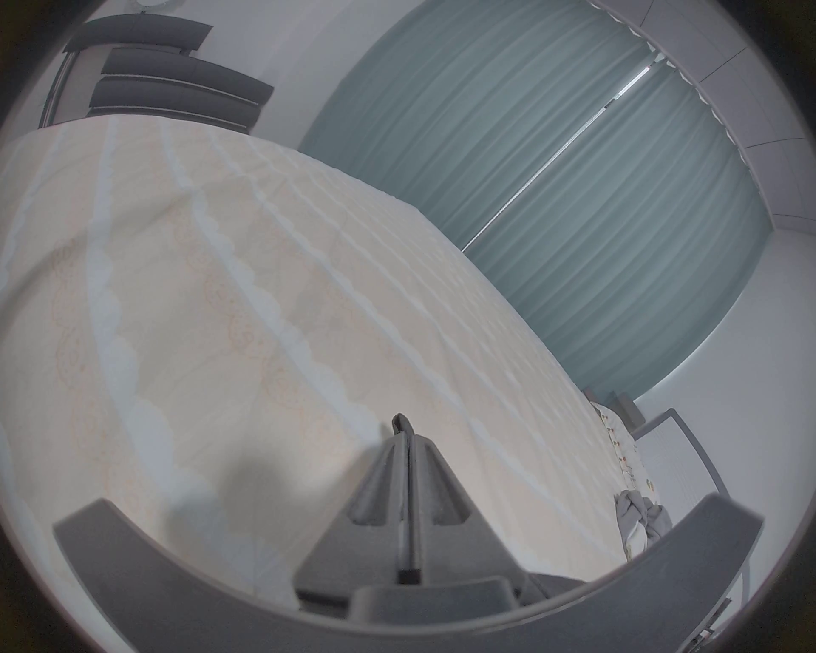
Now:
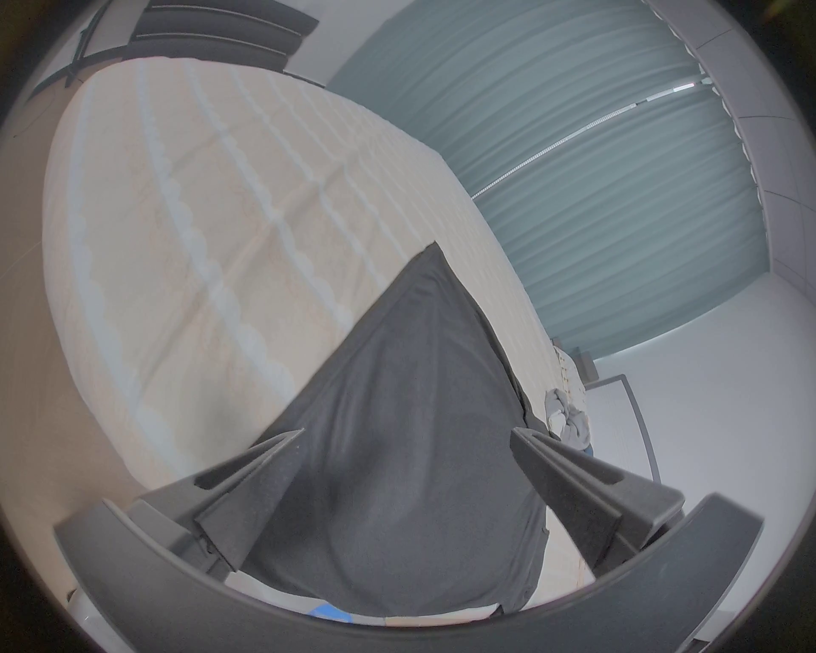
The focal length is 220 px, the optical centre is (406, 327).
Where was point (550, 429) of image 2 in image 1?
[627, 553]
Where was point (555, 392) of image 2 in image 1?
[627, 496]
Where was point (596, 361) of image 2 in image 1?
[636, 401]
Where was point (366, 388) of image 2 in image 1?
out of view
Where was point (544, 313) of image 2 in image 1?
[569, 364]
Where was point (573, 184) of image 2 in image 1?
[571, 211]
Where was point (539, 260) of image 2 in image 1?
[552, 306]
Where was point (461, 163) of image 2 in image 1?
[443, 215]
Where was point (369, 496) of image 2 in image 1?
out of view
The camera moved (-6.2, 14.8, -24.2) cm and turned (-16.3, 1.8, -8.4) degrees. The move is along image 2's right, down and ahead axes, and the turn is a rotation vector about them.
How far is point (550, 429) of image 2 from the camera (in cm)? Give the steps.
Same point in image 1: (627, 553)
Lens distortion: too large to triangulate
Estimated depth ≈ 58.0 cm
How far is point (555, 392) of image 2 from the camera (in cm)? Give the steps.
Same point in image 1: (627, 496)
Lens distortion: too large to triangulate
Estimated depth ≈ 67.0 cm
